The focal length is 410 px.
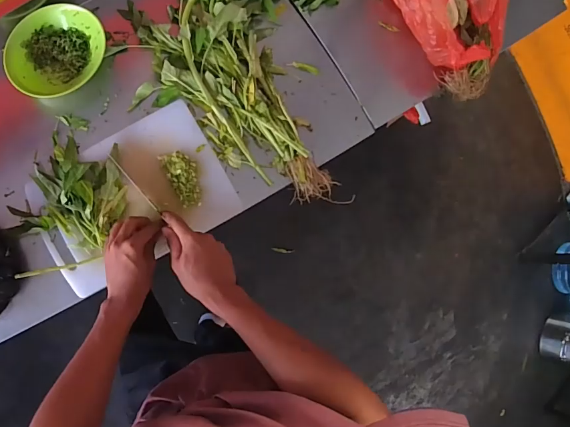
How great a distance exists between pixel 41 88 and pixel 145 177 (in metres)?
0.239

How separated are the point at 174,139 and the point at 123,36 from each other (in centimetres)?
20.9

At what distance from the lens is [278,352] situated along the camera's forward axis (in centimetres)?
47.6

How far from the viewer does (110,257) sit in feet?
1.730

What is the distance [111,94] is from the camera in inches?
23.91

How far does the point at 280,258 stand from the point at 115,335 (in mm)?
1138

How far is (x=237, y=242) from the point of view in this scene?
1537mm

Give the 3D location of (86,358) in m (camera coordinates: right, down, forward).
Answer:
(-0.219, 0.171, 0.411)

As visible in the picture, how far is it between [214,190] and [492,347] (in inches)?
72.77

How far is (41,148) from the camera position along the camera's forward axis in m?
0.573

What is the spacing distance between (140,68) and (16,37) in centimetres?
22.6

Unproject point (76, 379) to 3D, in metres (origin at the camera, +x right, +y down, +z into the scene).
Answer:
(-0.220, 0.189, 0.383)

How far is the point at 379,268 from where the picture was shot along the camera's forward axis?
1668mm

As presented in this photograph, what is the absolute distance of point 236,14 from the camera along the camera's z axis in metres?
0.641

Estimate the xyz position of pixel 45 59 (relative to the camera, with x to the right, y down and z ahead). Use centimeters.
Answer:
(-38.8, -26.7, 56.8)

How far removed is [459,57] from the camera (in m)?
0.673

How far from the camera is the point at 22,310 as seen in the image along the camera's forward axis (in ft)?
1.789
